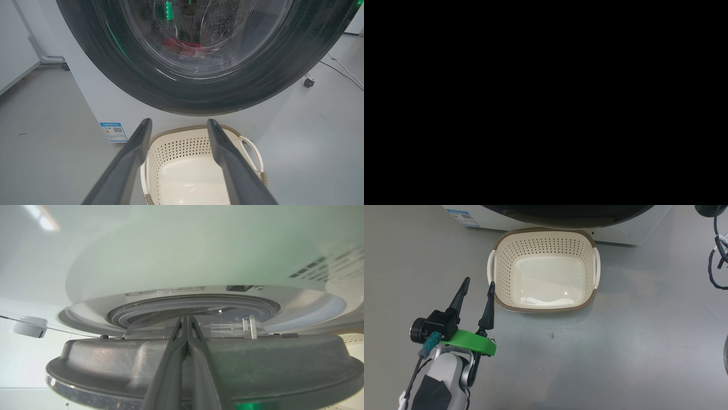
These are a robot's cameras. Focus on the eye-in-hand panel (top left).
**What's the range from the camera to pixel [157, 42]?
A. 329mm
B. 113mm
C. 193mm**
A

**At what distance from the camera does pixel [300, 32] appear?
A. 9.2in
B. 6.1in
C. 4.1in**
A

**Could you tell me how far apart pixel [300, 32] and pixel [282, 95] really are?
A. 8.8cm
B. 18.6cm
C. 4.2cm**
B

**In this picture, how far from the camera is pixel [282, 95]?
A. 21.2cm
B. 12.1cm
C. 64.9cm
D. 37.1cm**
D

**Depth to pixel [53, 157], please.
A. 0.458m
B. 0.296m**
A

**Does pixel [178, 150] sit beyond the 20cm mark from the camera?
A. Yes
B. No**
A

